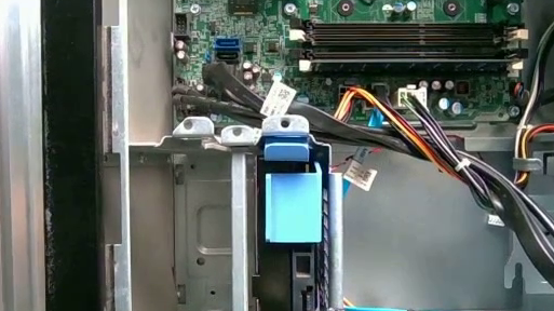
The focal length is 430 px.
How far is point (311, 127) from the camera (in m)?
0.242
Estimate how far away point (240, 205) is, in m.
0.162
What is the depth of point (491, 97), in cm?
30.1
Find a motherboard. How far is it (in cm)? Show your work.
Location: (393, 0)
Edge pixels: (175, 15), (521, 15)
Size in the image = 521 - 175 = 346 px
Real size ≈ 24.2 cm
Depth = focal length · real size / size in the image = 430 · 24.2 / 346 = 30.1 cm
